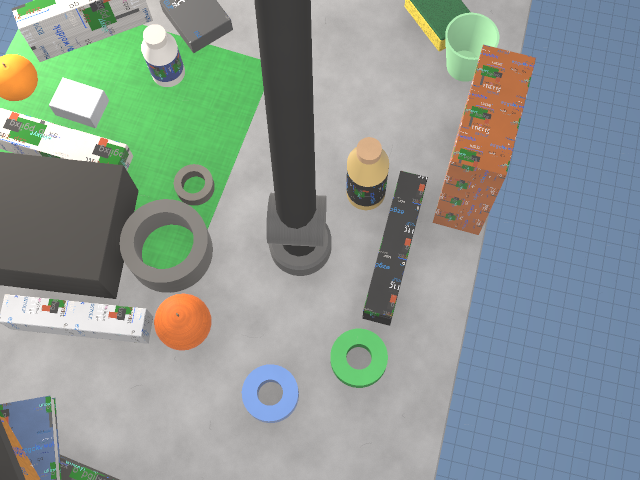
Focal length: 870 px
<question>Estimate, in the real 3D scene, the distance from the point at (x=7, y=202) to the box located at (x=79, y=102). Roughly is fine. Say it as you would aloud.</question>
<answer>Seven inches</answer>
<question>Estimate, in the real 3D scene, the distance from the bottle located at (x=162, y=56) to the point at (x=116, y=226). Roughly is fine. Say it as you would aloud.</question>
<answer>Nine inches</answer>
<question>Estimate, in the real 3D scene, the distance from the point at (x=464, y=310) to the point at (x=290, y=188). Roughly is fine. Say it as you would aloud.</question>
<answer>Twelve inches</answer>
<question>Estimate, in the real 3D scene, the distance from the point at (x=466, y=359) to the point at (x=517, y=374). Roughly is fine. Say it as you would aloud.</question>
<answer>Five inches</answer>
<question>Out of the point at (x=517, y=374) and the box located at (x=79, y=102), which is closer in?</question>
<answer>The box located at (x=79, y=102)</answer>
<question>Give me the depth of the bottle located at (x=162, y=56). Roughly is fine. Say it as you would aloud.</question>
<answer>Forty-six inches</answer>
